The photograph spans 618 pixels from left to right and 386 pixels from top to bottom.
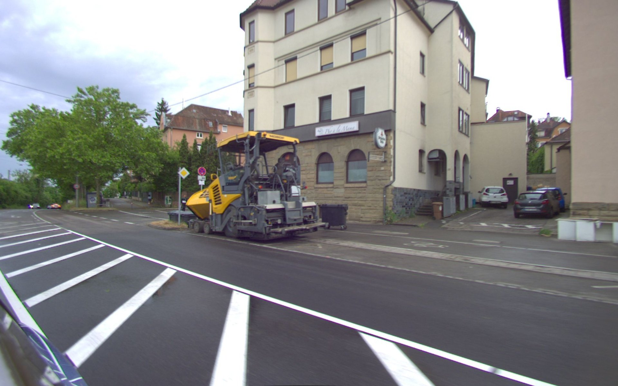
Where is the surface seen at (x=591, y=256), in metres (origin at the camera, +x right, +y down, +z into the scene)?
(7.42, 1.62, 8.28)

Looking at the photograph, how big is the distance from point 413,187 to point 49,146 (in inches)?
1295

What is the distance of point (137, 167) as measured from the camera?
40.7 metres

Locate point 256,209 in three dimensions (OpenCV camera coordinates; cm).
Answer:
(-164, 58, 1101)

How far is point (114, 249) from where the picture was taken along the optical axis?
9.35 m

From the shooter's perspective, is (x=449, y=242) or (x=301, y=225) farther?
(x=301, y=225)

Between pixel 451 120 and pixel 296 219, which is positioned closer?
pixel 296 219

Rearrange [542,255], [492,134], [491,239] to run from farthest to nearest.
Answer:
[492,134] → [491,239] → [542,255]

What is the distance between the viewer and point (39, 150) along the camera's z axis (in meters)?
30.7

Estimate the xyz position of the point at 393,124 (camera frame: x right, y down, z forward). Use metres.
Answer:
(4.76, -3.49, 17.12)

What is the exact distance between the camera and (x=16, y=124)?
49.3 meters

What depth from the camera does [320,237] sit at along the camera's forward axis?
12454 millimetres

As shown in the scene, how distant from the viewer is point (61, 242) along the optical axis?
10634 millimetres

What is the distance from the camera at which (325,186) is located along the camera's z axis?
19.9 metres

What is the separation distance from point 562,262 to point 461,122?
17.3 m

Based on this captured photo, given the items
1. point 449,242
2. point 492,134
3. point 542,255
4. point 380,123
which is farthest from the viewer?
point 492,134

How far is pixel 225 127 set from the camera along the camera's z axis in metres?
58.1

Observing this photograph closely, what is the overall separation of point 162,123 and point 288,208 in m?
54.4

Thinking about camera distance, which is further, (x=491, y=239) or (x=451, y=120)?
(x=451, y=120)

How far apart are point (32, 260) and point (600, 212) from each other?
17.7m

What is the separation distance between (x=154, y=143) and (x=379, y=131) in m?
28.1

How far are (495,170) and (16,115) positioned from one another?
63890 millimetres

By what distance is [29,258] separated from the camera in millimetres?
7806
